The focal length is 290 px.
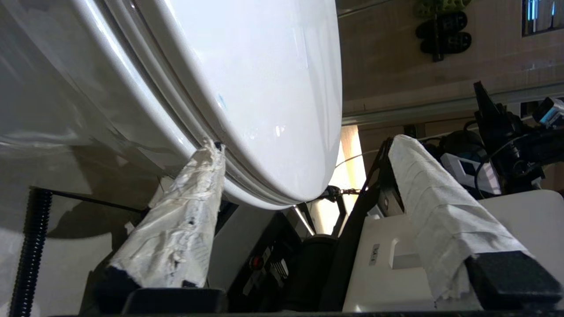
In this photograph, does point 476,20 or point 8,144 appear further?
point 476,20

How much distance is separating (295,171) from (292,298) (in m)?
0.284

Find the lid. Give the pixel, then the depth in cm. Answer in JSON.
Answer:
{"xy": [264, 88], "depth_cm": 23.3}

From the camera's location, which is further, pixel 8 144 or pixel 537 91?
pixel 537 91

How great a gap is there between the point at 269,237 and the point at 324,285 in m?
0.169

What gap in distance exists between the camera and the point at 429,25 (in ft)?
4.580

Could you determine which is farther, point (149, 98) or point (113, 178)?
point (113, 178)

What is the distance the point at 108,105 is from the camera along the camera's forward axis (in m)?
0.192

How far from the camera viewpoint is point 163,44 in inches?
6.14

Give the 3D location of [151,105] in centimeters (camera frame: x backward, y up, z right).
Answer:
(-17.9, 3.7, -8.4)

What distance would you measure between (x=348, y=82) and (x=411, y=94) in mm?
530

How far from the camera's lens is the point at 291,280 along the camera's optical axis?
19.86 inches

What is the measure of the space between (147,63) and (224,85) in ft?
0.153

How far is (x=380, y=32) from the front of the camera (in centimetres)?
150.7

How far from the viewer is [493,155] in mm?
561

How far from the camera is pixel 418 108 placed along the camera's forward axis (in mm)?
1152

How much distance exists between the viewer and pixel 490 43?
4.355 ft

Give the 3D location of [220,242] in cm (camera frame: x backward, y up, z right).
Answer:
(-46.2, -12.7, -10.4)
